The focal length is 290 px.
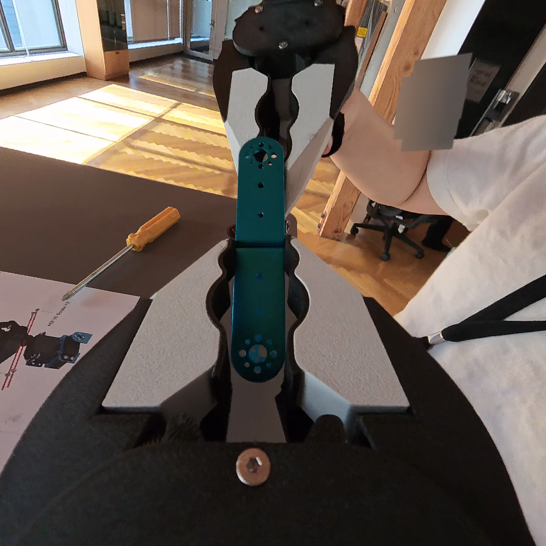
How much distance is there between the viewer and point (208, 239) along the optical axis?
302 mm

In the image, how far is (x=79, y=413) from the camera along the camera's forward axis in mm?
61

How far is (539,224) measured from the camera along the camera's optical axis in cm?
26.2

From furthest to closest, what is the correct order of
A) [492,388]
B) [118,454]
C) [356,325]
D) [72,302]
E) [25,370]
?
[492,388] > [72,302] > [25,370] > [356,325] > [118,454]

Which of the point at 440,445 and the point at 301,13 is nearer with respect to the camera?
the point at 440,445

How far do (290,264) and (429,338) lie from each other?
0.772 feet

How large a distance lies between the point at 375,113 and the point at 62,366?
1.219 ft

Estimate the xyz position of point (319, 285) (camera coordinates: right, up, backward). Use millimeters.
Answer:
(16, -4, -101)

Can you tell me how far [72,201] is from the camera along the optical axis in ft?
0.981

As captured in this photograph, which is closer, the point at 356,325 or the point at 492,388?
the point at 356,325

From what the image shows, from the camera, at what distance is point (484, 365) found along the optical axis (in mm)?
255

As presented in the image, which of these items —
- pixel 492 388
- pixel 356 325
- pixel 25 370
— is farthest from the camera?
pixel 492 388

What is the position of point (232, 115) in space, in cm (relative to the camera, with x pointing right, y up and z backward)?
(-2.5, 9.6, -17.1)

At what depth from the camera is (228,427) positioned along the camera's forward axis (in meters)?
0.173

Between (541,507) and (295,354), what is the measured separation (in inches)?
9.65

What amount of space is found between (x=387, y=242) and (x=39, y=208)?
2.555 meters

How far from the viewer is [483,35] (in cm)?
338.5

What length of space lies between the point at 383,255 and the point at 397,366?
257.2 cm

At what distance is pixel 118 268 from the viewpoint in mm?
244

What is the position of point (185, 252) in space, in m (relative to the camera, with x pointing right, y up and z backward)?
(-0.087, 0.020, -0.278)

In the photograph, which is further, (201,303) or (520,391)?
(520,391)

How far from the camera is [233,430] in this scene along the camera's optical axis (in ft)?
0.566

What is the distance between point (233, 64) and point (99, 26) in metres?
6.403
